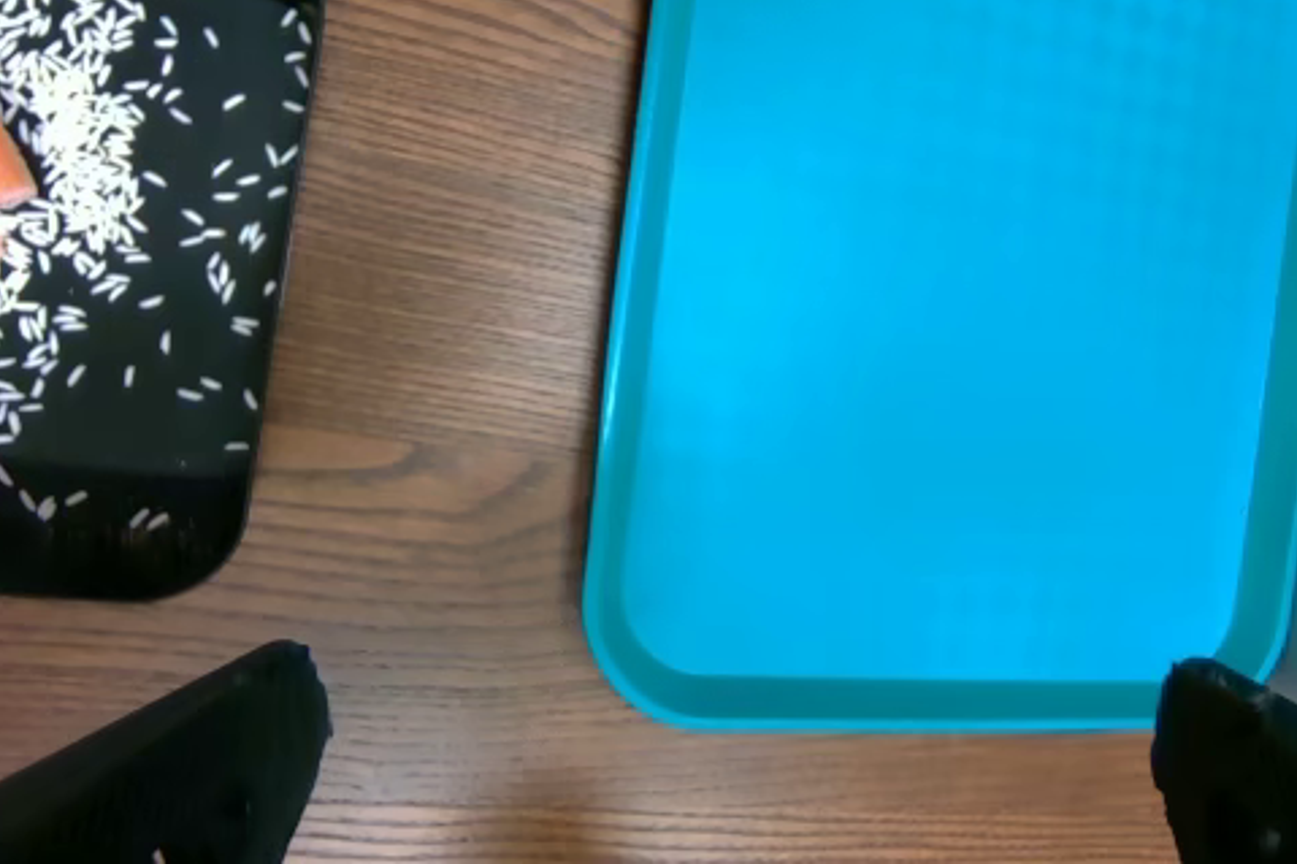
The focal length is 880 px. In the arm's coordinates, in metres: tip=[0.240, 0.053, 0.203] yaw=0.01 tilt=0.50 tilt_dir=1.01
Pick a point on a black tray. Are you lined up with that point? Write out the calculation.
Black tray: pixel (128, 445)
Where the gripper would land: (560, 452)
Error right in the picture: about -0.127 m
Error up in the picture: about 0.006 m
Picture right, in the arm's axes = (cos(yaw), sin(yaw)) = (cos(0.01), sin(0.01)) = (1.000, 0.010)
Picture up, in the arm's axes = (-sin(yaw), cos(yaw)) = (-0.010, 1.000)
Move = error right * picture right + error up * picture up = -0.127 * (1.000, 0.010) + 0.006 * (-0.010, 1.000) = (-0.127, 0.005) m
New position = tip + move = (0.240, 0.053) + (-0.127, 0.005) = (0.113, 0.058) m
Length of the move = sqrt((-0.127)^2 + 0.005^2) = 0.127 m
Lined up (within 0.02 m)? 0.127 >= 0.02, so no
